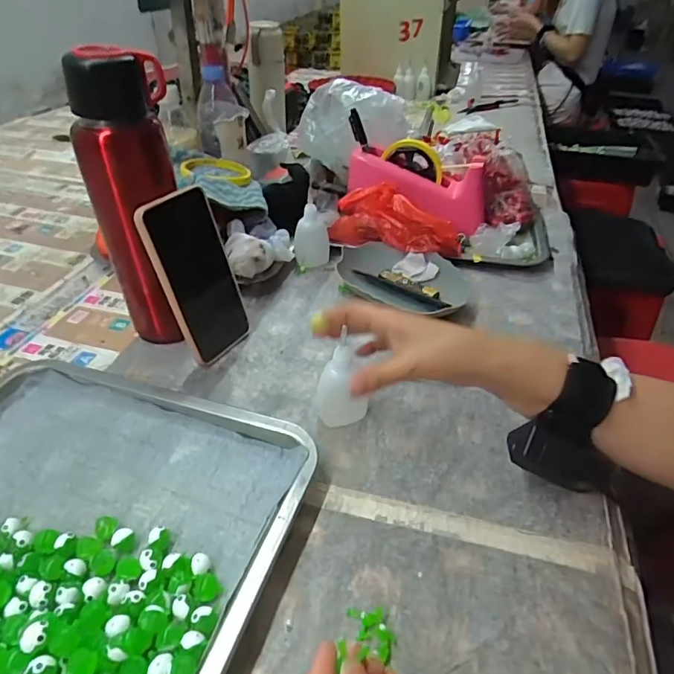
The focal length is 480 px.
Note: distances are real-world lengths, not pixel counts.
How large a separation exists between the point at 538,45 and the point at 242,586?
6.450 feet

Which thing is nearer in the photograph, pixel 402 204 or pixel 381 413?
pixel 381 413

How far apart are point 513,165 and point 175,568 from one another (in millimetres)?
655

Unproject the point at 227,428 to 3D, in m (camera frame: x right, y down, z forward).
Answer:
(-0.093, 0.078, 0.409)

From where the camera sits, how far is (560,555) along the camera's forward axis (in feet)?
1.09

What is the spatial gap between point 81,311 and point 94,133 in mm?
237

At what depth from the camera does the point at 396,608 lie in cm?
30.7

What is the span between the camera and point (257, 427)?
1.305 feet

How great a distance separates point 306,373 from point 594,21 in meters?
1.61

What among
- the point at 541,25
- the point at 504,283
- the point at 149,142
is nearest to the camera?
the point at 149,142

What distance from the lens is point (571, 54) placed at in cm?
155.0

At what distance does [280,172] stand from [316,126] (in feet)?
0.27

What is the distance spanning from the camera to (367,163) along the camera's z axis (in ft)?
2.19

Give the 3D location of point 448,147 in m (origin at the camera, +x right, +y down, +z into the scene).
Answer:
(0.174, -0.295, 0.751)

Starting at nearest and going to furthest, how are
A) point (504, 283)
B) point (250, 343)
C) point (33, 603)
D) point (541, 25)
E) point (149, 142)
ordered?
point (33, 603)
point (149, 142)
point (250, 343)
point (504, 283)
point (541, 25)

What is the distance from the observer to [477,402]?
0.44m

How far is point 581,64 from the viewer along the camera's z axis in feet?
5.16

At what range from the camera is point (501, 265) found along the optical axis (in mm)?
600

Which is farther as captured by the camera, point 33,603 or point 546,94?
point 546,94

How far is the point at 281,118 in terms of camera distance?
107.5cm

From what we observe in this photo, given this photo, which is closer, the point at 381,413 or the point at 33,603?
the point at 33,603

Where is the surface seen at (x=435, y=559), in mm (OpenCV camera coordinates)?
(68, 153, 332)

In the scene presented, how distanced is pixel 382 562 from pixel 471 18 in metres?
2.28
